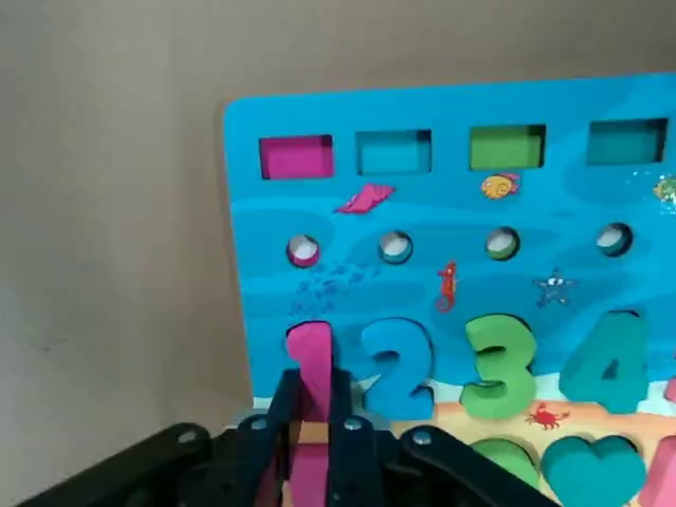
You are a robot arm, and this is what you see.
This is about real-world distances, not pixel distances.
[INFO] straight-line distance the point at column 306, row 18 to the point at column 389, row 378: 0.131 m
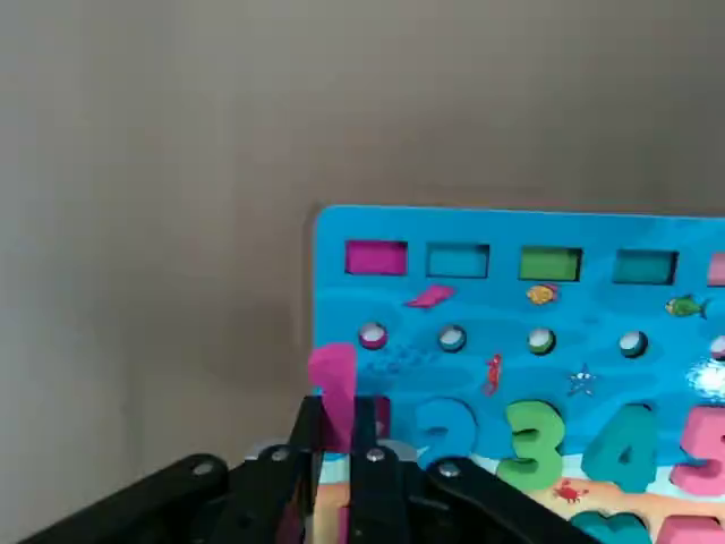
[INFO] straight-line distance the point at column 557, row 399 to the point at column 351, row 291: 0.102 m
